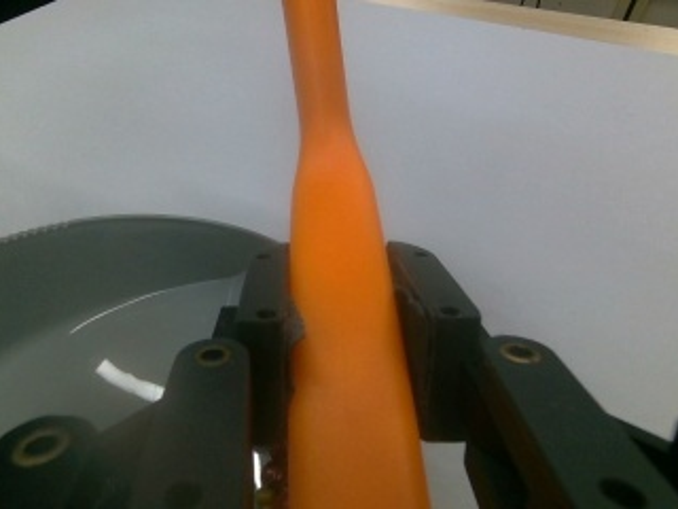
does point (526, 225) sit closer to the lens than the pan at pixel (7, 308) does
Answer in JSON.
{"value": false}
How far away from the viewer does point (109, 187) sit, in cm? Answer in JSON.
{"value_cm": 22.2}
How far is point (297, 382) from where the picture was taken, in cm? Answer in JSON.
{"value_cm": 8.0}
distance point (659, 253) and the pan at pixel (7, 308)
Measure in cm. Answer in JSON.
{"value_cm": 24.8}
